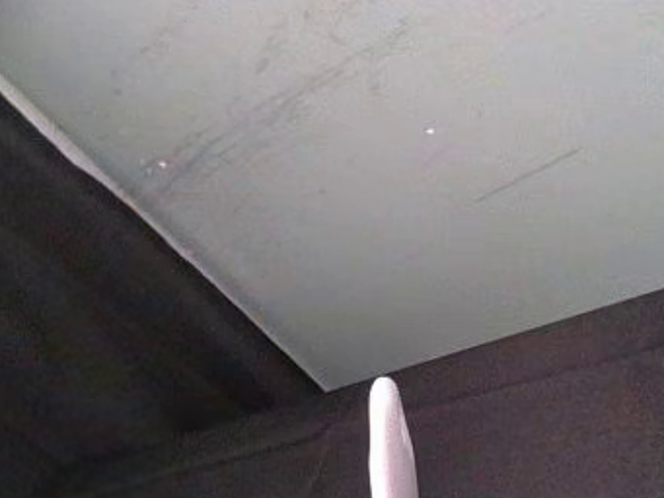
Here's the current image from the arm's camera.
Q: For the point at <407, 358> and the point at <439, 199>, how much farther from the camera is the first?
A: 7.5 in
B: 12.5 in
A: A
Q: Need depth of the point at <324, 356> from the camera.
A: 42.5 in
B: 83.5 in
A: A
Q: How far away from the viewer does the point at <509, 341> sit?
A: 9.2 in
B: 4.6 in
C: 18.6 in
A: C
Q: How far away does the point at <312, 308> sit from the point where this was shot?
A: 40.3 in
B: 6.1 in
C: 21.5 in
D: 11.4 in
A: A
